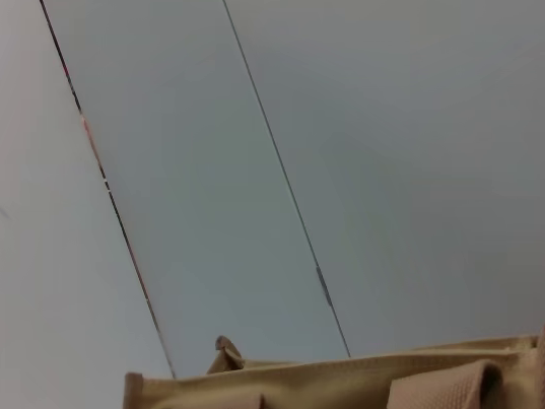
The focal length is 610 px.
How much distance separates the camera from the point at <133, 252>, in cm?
97.8 cm.
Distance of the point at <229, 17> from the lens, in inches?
It's 27.5 in away.
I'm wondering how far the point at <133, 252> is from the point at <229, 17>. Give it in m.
Around 0.435 m, point to point.
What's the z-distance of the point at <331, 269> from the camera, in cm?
I'd say 67.5 cm.
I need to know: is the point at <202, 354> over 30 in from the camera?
Yes
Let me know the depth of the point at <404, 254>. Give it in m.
Its depth is about 0.599 m.
